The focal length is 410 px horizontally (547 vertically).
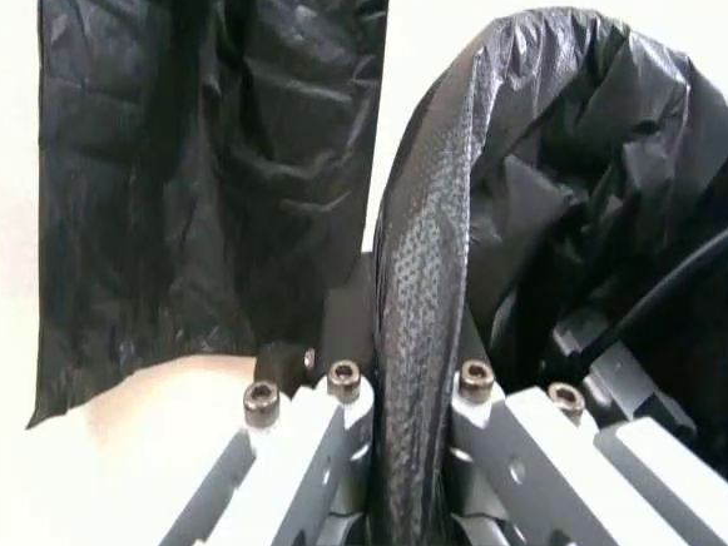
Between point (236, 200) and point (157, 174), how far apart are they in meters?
0.081

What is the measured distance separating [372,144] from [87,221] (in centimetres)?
25.1

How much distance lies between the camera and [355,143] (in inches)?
15.76

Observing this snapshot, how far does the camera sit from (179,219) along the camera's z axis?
354 millimetres

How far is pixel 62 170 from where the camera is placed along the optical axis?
0.251 m

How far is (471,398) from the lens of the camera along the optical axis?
0.089 m

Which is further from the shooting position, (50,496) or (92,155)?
(50,496)

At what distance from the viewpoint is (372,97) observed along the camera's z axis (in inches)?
15.70

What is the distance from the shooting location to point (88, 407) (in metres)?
0.350

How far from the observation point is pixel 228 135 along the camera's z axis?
1.235ft

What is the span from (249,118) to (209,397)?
0.697 feet

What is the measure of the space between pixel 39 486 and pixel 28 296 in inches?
4.97

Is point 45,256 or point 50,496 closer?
point 45,256

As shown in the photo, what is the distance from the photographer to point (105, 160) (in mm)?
272

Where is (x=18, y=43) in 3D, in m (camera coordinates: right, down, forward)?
(-0.261, -0.130, 0.296)

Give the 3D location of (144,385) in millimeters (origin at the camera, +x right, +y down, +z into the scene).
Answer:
(-206, 79, 372)

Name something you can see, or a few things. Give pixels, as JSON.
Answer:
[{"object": "garbage bag", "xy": [421, 302]}]
